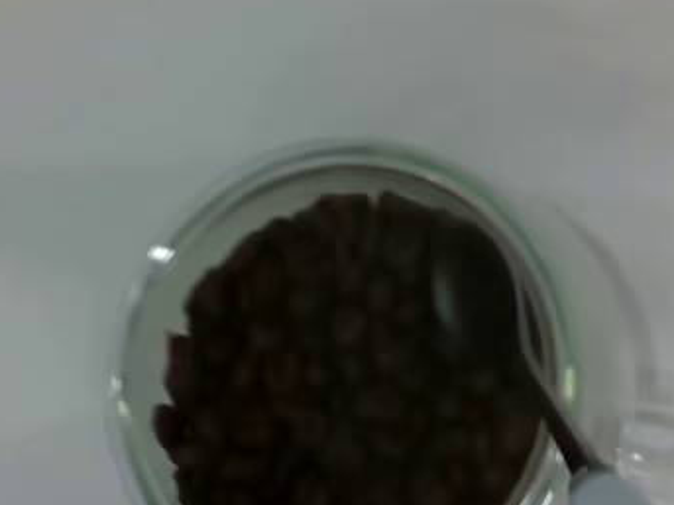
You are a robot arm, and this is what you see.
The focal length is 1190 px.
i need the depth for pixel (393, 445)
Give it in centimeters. 21.7cm
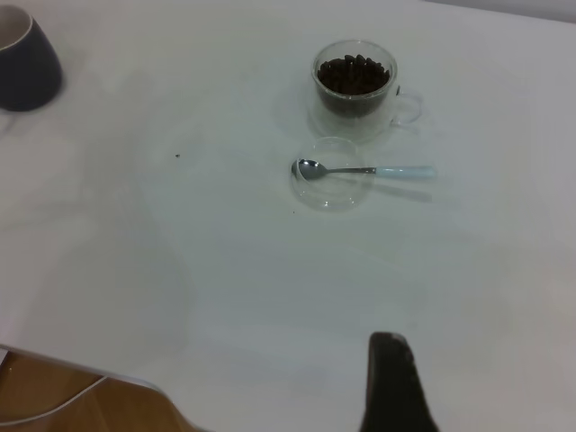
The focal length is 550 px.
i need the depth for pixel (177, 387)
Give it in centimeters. 46.1cm
